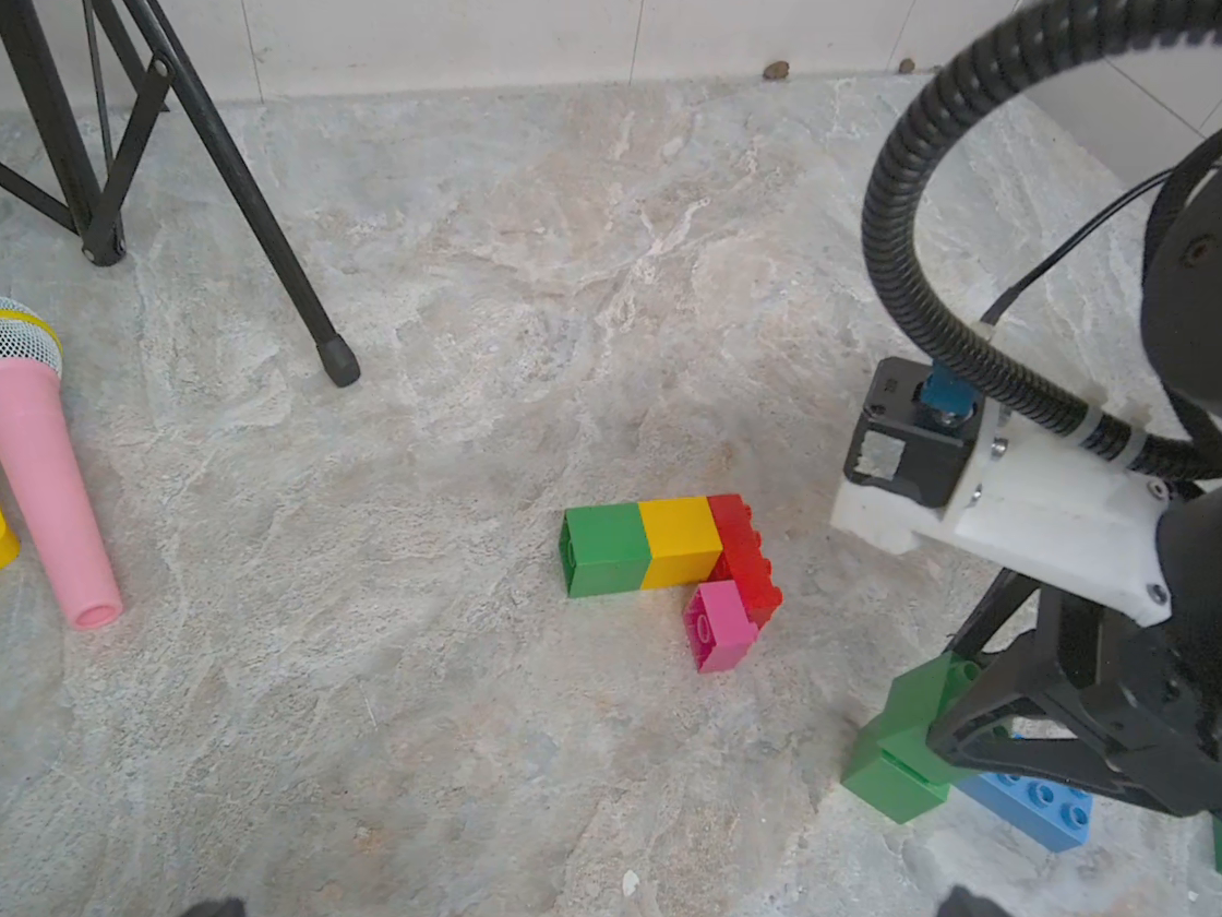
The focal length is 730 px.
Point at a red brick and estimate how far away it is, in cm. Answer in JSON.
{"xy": [747, 549], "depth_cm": 36.2}
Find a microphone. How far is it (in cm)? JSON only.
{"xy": [42, 480], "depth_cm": 33.2}
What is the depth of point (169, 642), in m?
0.33
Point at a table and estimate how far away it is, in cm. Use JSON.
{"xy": [371, 786], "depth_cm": 30.5}
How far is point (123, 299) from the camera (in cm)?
42.9
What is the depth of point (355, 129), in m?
0.55
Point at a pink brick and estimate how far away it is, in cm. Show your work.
Location: (720, 626)
Opposite edges: (708, 582), (734, 667)
Size in the image = √((734 − 708)² + (667 − 582)²) = 89 px
True size ≈ 3.9 cm
Depth = focal length × true size / size in the image = 730 × 3.9 / 89 = 32.0 cm
